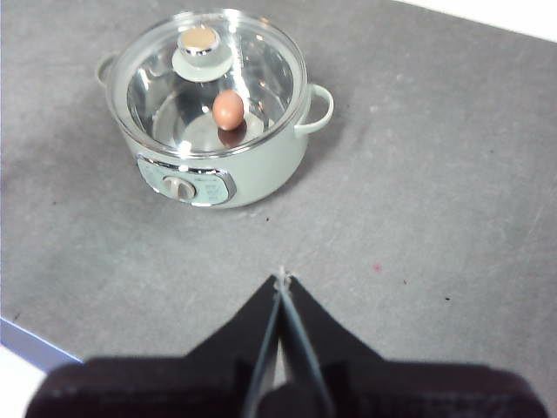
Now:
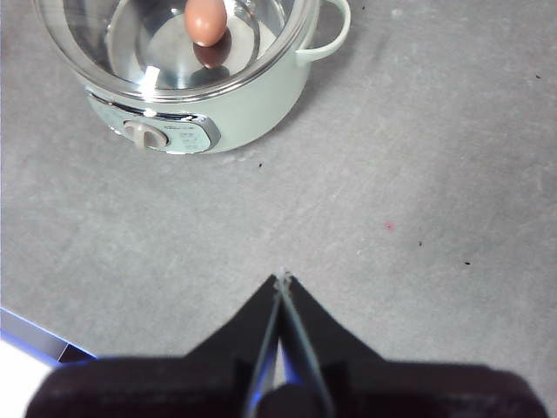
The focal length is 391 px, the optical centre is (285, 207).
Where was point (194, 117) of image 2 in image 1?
[217, 172]
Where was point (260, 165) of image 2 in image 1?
[267, 219]
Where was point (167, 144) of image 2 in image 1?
[195, 196]
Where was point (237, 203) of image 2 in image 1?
[247, 249]
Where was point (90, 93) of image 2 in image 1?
[140, 156]
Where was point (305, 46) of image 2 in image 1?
[300, 123]
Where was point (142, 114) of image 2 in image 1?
[177, 169]
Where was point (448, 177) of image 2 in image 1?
[424, 227]
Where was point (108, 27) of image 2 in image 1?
[153, 117]
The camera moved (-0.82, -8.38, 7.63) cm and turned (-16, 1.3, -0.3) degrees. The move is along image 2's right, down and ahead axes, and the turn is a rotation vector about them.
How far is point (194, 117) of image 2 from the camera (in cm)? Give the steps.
In image 1: (217, 172)
Lens distortion: small
With the camera's turn undone = (217, 172) rotated by (16, -1.3, 0.3) degrees = (203, 55)
Parallax in y = 55 - 117 = -62 px
Pixels from centre = 55 - 207 = -152 px
Depth = (focal length × move down - pixels from centre × move ahead) / parallax = (391 × (-8.38) - (-152) × 7.63) / (-62) = (-3276.58 - (-1159.76)) / (-62) = -2116.82 / (-62) = 34.1 cm
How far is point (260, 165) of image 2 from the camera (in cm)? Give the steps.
In image 1: (267, 219)
Lens distortion: small
With the camera's turn undone = (267, 219) rotated by (16, -1.3, 0.3) degrees = (258, 108)
Parallax in y = 108 - 165 = -57 px
Pixels from centre = 108 - 207 = -99 px
Depth = (focal length × move down - pixels from centre × move ahead) / parallax = (391 × (-8.38) - (-99) × 7.63) / (-57) = (-3276.58 - (-755.37)) / (-57) = -2521.21 / (-57) = 44.2 cm
